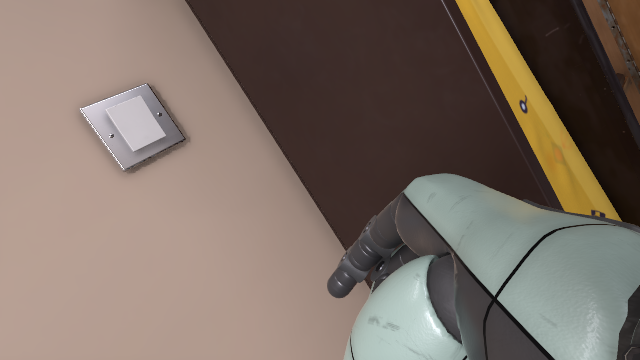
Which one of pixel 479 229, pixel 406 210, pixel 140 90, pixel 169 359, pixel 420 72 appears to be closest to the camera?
pixel 479 229

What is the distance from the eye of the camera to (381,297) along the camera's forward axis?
91 mm

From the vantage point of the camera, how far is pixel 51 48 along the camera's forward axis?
0.409m

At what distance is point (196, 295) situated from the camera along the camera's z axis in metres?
0.440

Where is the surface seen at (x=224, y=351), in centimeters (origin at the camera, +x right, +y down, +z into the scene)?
(-11.9, 21.4, 44.4)

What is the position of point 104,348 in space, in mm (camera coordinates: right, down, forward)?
(-229, 179, 378)

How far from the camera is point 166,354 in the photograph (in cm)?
40.9

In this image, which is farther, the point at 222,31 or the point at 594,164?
the point at 594,164

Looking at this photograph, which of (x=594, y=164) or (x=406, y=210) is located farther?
(x=594, y=164)

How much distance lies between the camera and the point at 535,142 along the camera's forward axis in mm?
576

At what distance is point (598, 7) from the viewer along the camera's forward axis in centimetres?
77.2

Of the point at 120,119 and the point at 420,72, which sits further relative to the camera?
the point at 120,119

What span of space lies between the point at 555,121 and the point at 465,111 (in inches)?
17.90

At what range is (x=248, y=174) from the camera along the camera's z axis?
51.2 cm

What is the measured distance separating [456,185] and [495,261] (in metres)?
0.045

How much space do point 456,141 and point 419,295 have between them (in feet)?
0.866

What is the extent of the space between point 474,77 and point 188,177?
0.354 m

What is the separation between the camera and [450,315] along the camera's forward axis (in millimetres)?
80

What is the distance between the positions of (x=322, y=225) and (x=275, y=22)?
0.998 feet

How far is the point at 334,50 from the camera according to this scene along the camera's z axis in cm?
35.8

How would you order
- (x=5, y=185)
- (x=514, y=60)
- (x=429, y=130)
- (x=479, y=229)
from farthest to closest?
(x=514, y=60) → (x=5, y=185) → (x=429, y=130) → (x=479, y=229)

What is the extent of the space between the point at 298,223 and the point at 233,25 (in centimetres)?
28.5

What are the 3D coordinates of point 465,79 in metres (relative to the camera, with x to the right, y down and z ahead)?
(0.117, -0.081, 0.286)
